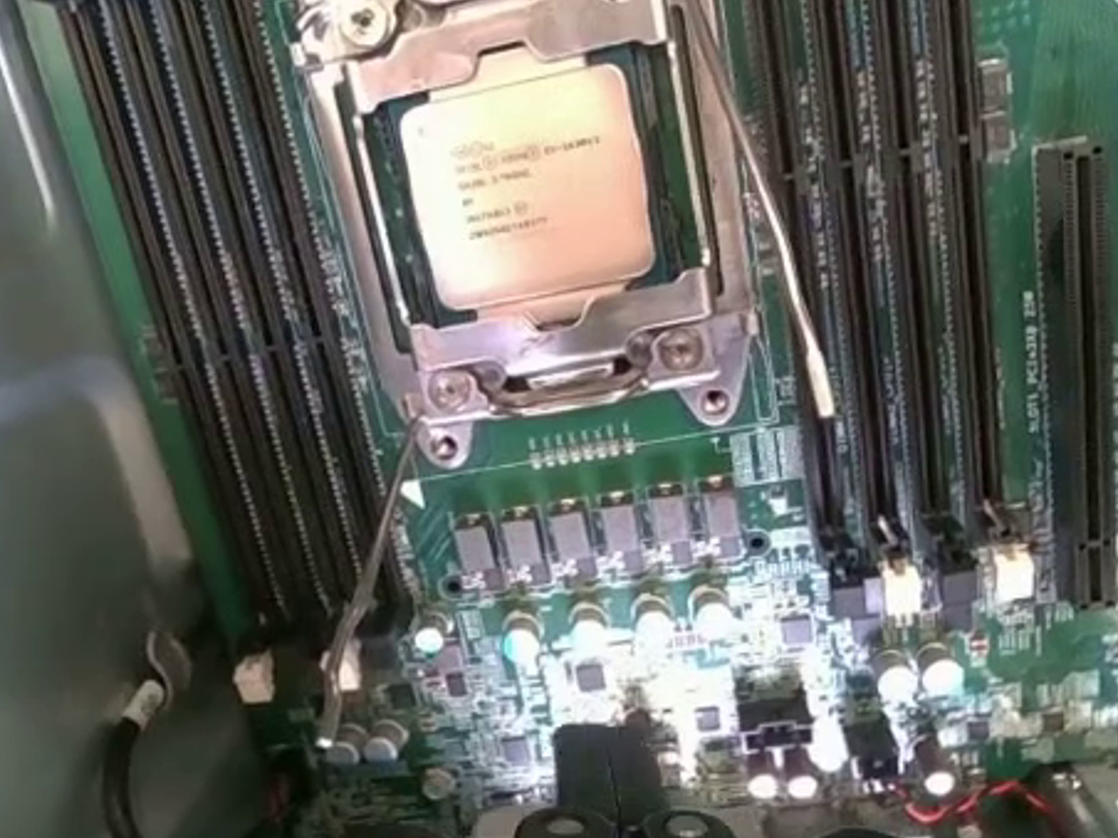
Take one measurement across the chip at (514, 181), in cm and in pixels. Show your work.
Real size ≈ 4.2 cm
Edges: (412, 198), (641, 160)
Size in the image = √((641 - 412)² + (198 - 160)²) = 232 px
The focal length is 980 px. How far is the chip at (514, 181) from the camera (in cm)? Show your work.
Distance = focal length · real size / size in the image = 980 · 4.2 / 232 = 17.7 cm
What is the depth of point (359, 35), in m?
0.174
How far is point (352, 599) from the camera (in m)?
0.208
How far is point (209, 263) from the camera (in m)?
0.193
